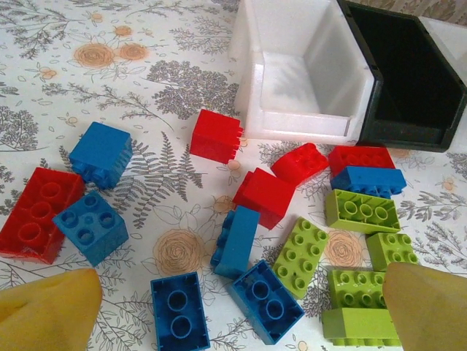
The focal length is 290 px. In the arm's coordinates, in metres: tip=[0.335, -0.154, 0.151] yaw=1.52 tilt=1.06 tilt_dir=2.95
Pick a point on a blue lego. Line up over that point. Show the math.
Blue lego: at (179, 311)
Spot straight below the gripper: (198, 322)
Gap right in the picture ~ -0.013 m
Gap up in the picture ~ 0.005 m
Picture right, in the arm's axes = (cos(yaw), sin(yaw)) = (cos(1.52), sin(1.52)) = (0.051, 0.999)
Picture up, in the arm's axes = (-sin(yaw), cos(yaw)) = (-0.999, 0.051)
Move = gap right * picture right + gap up * picture up = -0.013 * (0.051, 0.999) + 0.005 * (-0.999, 0.051) = (-0.006, -0.013) m
Goal = tip + move = (0.335, -0.154) + (-0.006, -0.013) = (0.329, -0.167) m
Length of the move = sqrt((-0.006)**2 + (-0.013)**2) = 0.014 m
Already lined up (within 0.02 m)? 0.014 < 0.02, so yes
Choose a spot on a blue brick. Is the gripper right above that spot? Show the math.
Blue brick: at (271, 310)
Spot straight below the gripper: (198, 322)
Gap right in the picture ~ 0.054 m
Gap up in the picture ~ 0.010 m
Picture right, in the arm's axes = (cos(yaw), sin(yaw)) = (cos(1.52), sin(1.52)) = (0.051, 0.999)
Picture up, in the arm's axes = (-sin(yaw), cos(yaw)) = (-0.999, 0.051)
Move = gap right * picture right + gap up * picture up = 0.054 * (0.051, 0.999) + 0.010 * (-0.999, 0.051) = (-0.007, 0.054) m
Goal = tip + move = (0.335, -0.154) + (-0.007, 0.054) = (0.328, -0.100) m
Length of the move = sqrt((-0.007)**2 + 0.054**2) = 0.054 m
Lined up (within 0.02 m)? 0.054 >= 0.02, so no
